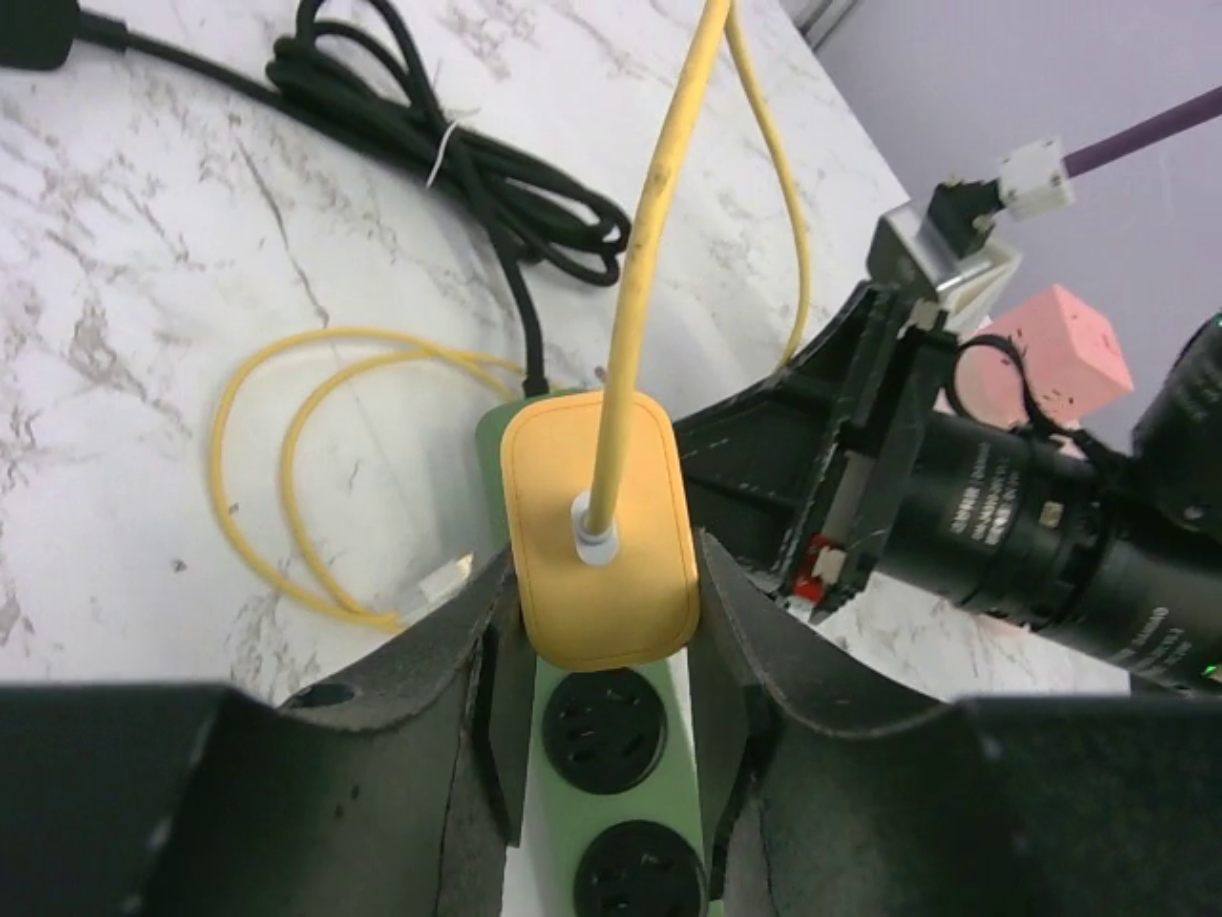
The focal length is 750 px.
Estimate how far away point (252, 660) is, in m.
0.213
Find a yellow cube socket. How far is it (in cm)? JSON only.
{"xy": [631, 610], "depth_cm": 11.9}
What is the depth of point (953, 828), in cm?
4.0
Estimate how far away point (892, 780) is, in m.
0.046
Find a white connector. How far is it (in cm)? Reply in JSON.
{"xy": [1033, 186], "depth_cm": 23.5}
